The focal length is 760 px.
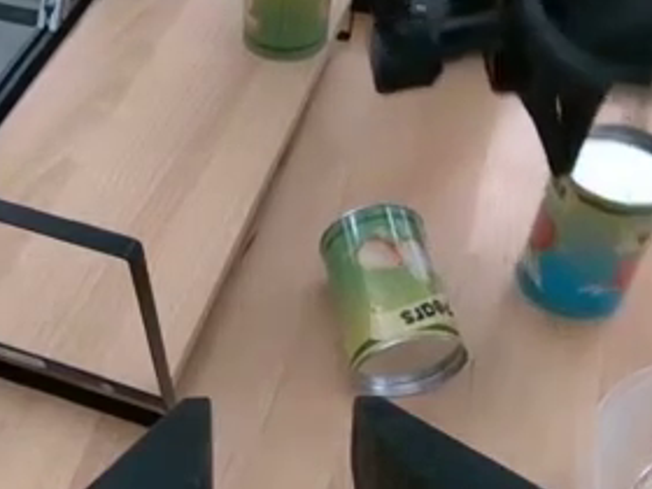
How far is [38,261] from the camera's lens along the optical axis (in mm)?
450

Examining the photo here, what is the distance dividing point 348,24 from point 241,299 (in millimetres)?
306

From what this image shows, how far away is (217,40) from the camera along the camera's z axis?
599 mm

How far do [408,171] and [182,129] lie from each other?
17.3cm

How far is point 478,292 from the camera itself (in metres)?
0.523

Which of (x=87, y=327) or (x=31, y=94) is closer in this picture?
(x=87, y=327)

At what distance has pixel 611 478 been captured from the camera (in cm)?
44.4

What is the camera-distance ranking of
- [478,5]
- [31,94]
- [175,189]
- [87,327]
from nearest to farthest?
[478,5]
[87,327]
[175,189]
[31,94]

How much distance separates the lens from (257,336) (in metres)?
0.484

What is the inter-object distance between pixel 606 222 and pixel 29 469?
1.165 ft

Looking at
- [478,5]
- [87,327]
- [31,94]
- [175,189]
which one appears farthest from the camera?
[31,94]

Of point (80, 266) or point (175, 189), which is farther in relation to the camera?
point (175, 189)

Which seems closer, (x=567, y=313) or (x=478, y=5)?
(x=478, y=5)

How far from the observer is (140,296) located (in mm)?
318

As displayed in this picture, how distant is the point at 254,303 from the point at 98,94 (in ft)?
0.655

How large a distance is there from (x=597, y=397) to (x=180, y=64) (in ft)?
1.225

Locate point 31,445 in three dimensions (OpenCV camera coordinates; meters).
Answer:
(-0.174, 0.119, 0.420)

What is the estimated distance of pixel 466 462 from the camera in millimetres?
83

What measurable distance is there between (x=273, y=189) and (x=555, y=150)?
0.702ft

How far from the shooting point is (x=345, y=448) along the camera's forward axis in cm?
44.2

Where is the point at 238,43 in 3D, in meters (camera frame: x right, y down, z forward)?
(-0.070, -0.157, 0.601)

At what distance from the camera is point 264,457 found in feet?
1.417

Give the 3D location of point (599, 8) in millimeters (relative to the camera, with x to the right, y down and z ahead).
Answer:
(105, -91, 321)
